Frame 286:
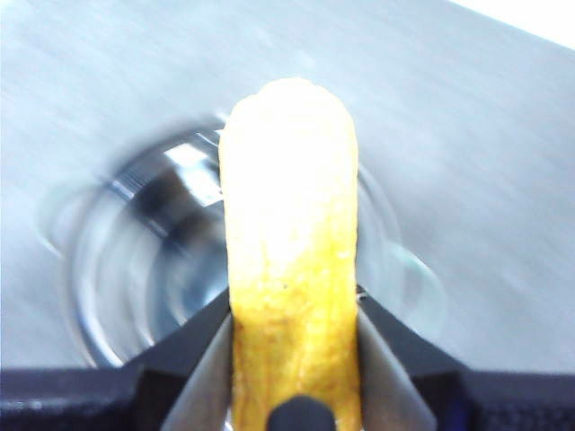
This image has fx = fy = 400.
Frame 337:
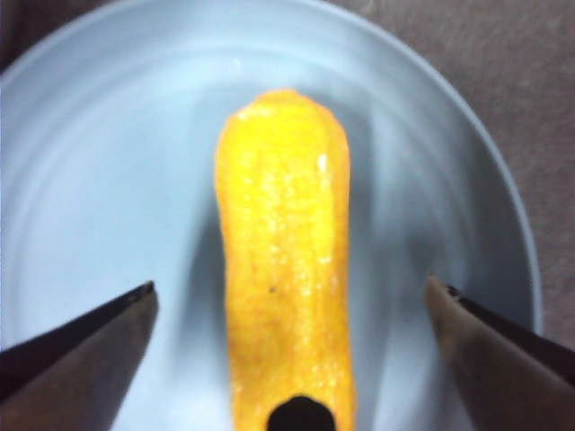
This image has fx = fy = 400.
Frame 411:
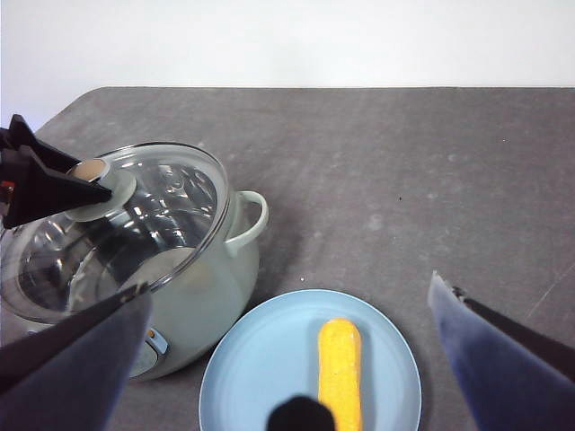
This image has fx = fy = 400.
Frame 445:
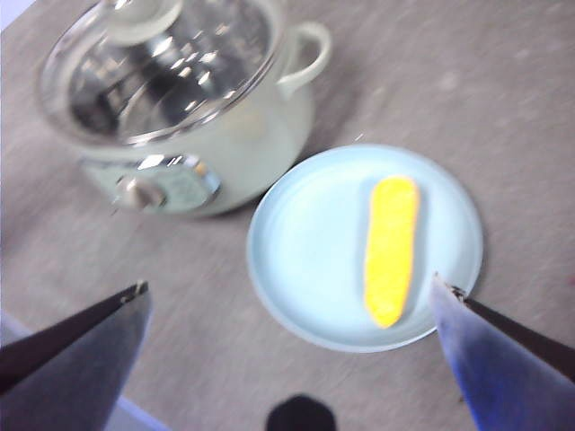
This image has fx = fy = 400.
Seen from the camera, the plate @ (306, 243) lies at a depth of 15.1 inches.
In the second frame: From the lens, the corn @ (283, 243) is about 4.4 inches away.
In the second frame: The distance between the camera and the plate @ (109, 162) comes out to 6.1 inches.
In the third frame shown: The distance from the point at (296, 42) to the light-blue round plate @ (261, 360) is 22.7 inches.
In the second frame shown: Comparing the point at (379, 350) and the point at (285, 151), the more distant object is the point at (379, 350).
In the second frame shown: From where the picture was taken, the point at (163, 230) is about 5.9 inches away.
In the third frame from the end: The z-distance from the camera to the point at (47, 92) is 5.7 inches.
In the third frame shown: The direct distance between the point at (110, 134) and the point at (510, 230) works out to 28.8 inches.
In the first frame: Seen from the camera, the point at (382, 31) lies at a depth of 21.6 inches.
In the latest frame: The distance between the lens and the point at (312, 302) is 13.9 inches.
